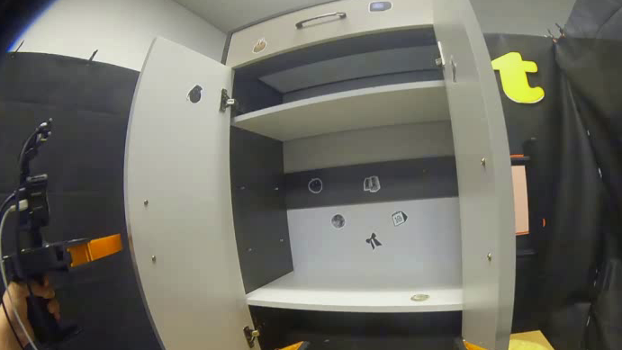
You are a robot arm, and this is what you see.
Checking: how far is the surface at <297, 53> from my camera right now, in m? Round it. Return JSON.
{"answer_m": 0.61}
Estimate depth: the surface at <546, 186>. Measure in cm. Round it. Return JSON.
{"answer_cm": 79}
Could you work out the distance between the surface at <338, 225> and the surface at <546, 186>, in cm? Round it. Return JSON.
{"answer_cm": 77}
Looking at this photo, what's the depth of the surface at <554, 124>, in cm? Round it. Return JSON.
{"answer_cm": 80}
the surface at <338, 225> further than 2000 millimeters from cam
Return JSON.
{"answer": false}
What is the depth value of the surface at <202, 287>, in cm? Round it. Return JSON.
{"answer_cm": 50}
